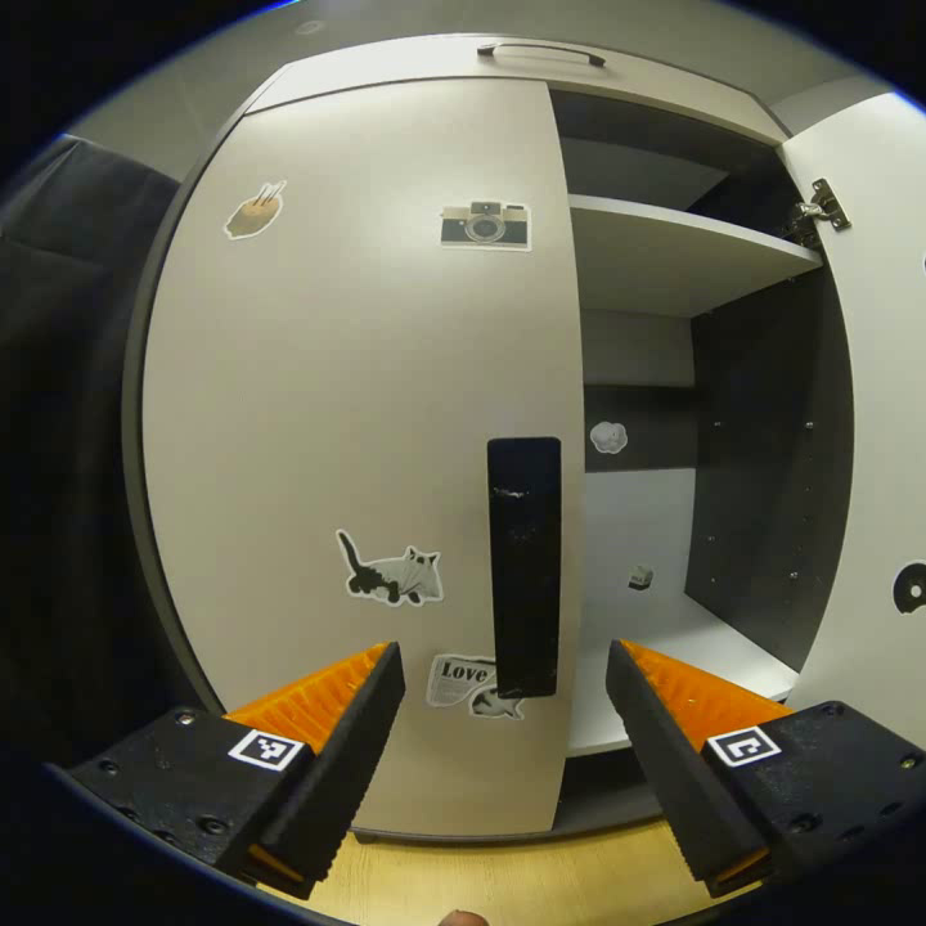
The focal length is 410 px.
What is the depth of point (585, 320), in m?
0.488
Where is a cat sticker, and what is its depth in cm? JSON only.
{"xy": [392, 580], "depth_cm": 19.4}
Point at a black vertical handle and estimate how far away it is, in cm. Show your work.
Pixel: (524, 458)
Endpoints: (491, 568), (560, 566)
Span in pixels = √((560 - 491)² + (568 - 566)²) = 69 px
Real span ≈ 2.8 cm
Depth = focal length · real span / span in pixels = 410 · 2.8 / 69 = 16.6 cm
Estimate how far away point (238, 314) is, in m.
0.170
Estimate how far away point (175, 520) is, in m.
0.174
